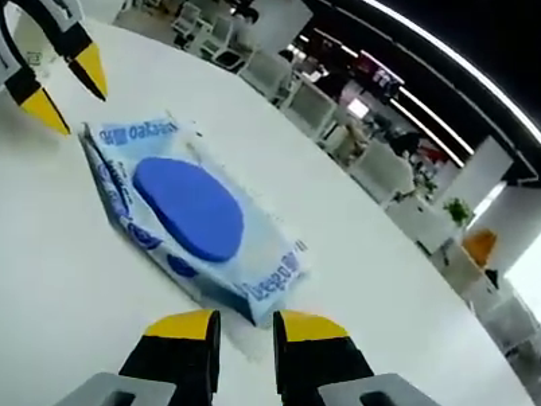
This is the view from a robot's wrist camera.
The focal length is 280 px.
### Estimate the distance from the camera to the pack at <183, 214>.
0.215 metres

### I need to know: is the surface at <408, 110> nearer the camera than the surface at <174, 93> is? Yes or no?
No

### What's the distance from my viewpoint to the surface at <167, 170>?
0.242 metres

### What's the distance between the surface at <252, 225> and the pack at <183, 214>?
0.068 metres

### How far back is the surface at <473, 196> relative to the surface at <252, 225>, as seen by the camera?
3.752 metres

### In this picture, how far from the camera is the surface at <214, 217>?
0.233 metres

